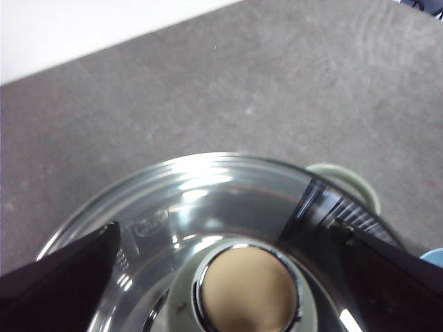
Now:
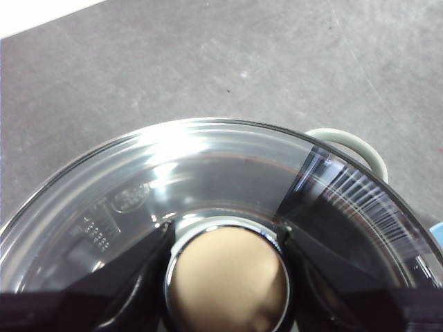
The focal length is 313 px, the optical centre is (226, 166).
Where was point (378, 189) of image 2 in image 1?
[373, 219]
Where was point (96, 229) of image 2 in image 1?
[120, 250]
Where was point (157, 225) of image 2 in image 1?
[176, 246]
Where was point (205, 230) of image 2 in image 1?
[229, 248]
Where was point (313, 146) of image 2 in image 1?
[312, 178]
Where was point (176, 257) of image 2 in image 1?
[207, 267]
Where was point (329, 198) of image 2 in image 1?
[327, 226]
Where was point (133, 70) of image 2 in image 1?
[147, 105]
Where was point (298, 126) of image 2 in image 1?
[299, 159]
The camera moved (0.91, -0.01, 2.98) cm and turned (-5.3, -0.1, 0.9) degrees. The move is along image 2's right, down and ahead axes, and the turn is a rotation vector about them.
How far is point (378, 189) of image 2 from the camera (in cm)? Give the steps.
Match in image 1: (373, 219)
Lens distortion: small
Without the rotation = (373, 219) rotated by (5.3, 0.1, -0.9) degrees = (373, 187)
Parallax in x = 373 - 378 = -5 px, too small to triangulate
Estimated depth: about 19.0 cm
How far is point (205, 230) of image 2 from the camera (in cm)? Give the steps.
Match in image 1: (229, 248)
Lens distortion: small
Without the rotation = (229, 248) rotated by (5.3, 0.1, -0.9) degrees = (231, 218)
Parallax in x = 231 - 205 = 26 px
Pixels from centre = 231 - 226 = 5 px
Depth = (focal length * move right - pixels from centre * move ahead) / parallax = (313 * 0.91 - 5 * 2.98) / 26 = (284.83 - 14.9) / 26 = 269.93 / 26 = 10.4 cm
